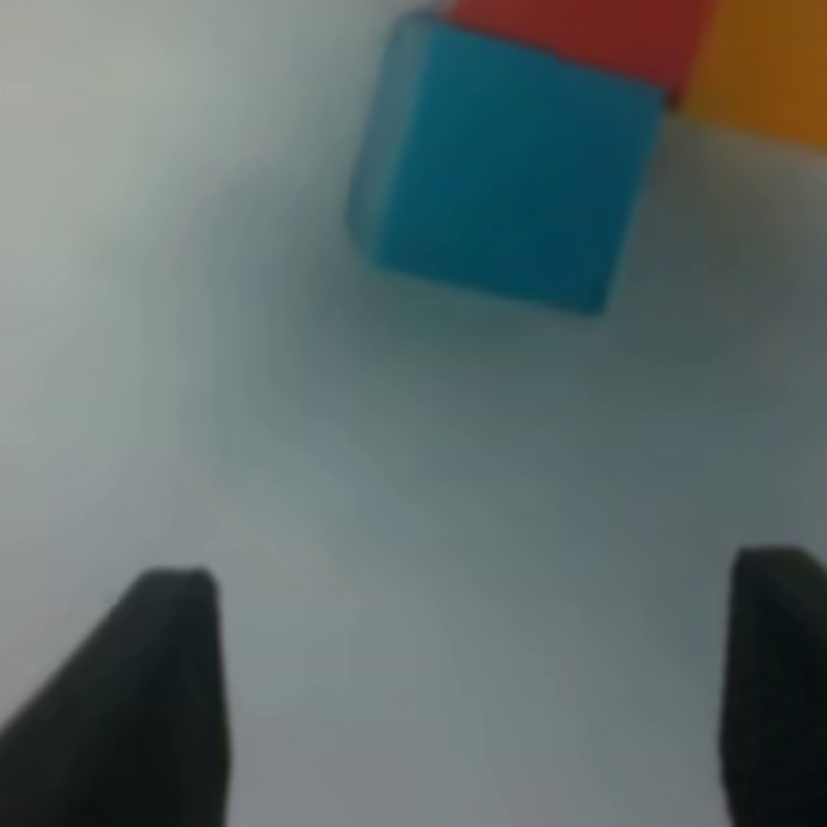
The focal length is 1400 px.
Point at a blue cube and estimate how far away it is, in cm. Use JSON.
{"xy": [504, 152], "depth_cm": 21.8}
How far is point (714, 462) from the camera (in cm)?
27.9
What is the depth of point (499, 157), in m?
0.218
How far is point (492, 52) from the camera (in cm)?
21.5
